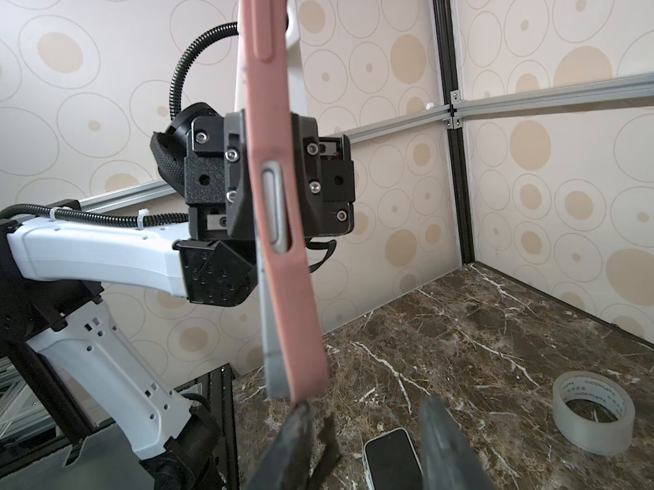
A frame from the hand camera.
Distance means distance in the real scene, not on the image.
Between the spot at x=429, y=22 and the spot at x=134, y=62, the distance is 0.651 meters.
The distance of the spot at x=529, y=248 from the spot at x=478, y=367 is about 0.340 meters.
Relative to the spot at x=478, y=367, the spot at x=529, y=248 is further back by 0.155 meters.
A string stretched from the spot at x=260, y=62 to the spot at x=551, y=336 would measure 0.723 meters.
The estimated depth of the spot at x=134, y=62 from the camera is 0.614 meters.
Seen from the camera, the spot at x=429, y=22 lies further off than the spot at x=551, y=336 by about 0.164 meters.
